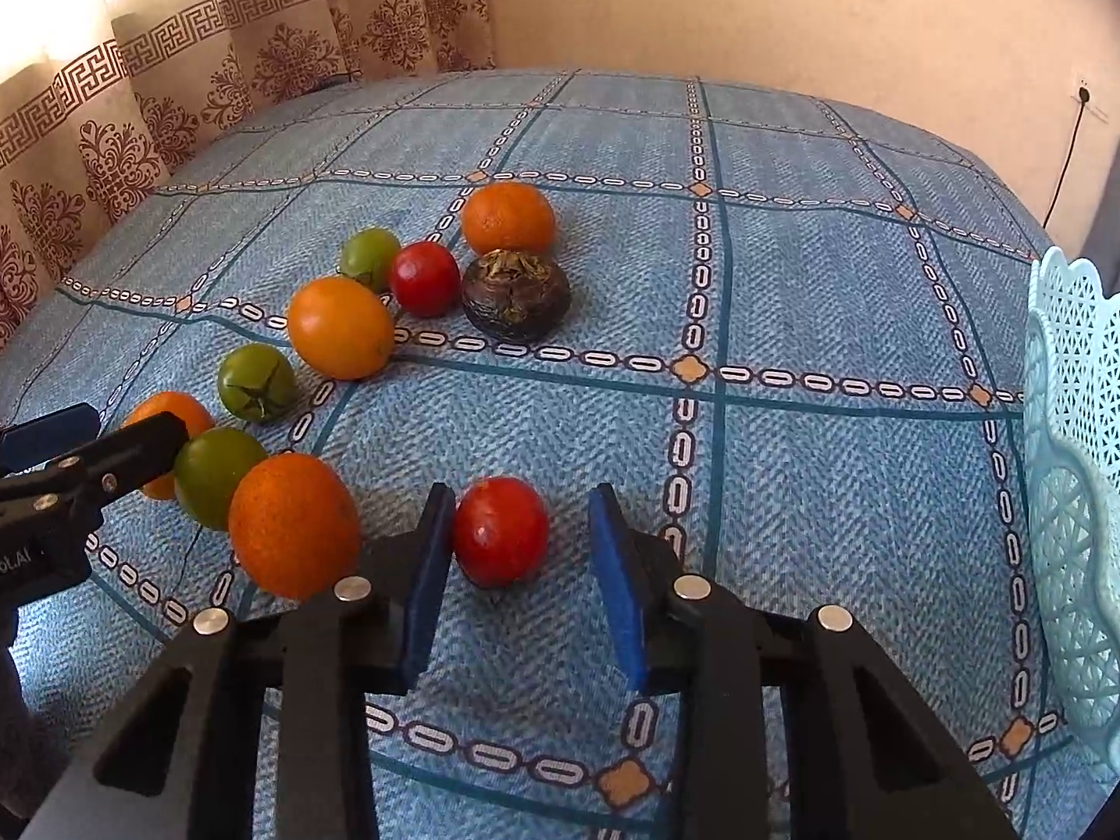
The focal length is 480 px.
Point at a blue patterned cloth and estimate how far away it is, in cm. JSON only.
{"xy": [786, 358], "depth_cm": 15.3}
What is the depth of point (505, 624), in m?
0.111
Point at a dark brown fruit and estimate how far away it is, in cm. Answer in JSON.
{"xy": [516, 294], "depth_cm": 16.5}
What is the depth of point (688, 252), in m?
0.195
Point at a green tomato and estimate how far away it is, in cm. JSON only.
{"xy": [212, 464], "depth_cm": 12.4}
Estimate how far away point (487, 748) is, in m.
0.089
